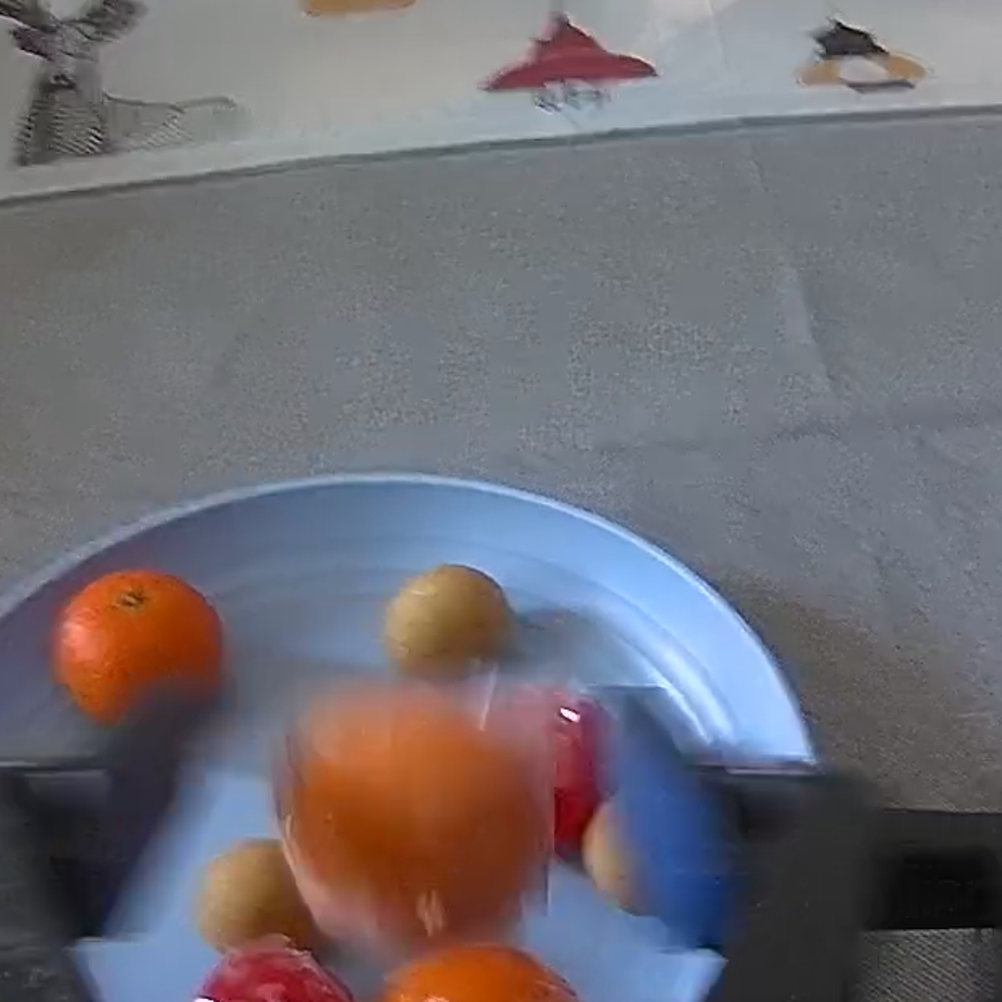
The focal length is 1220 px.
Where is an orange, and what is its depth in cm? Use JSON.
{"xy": [138, 634], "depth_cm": 26.6}
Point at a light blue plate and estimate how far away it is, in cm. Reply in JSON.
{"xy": [299, 568], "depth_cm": 30.2}
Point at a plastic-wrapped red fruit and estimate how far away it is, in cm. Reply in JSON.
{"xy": [272, 991], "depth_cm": 18.8}
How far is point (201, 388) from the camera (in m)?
0.400
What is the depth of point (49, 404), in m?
0.407
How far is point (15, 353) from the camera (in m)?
0.436
